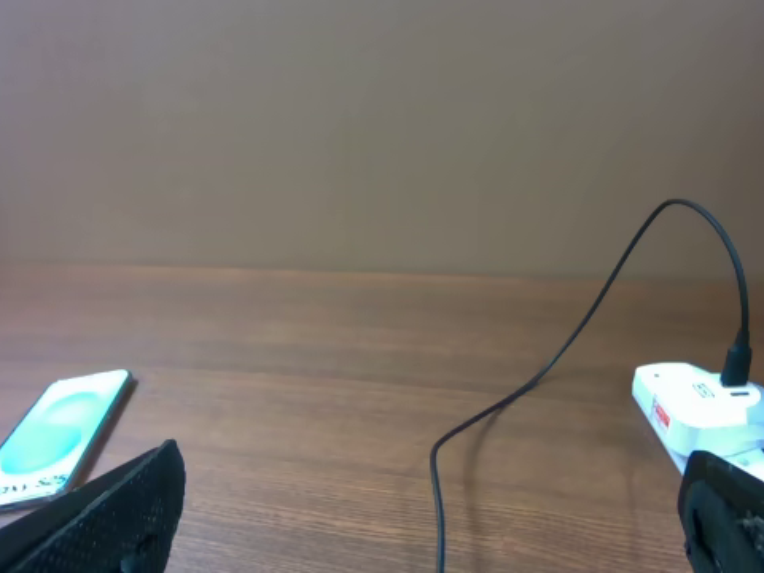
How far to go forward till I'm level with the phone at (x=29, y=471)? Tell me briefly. Still 19.1 cm.
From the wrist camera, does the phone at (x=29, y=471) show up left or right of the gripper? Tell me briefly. left
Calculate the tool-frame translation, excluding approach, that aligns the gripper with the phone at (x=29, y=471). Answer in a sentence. Go 27.7 cm left and 19.1 cm down.
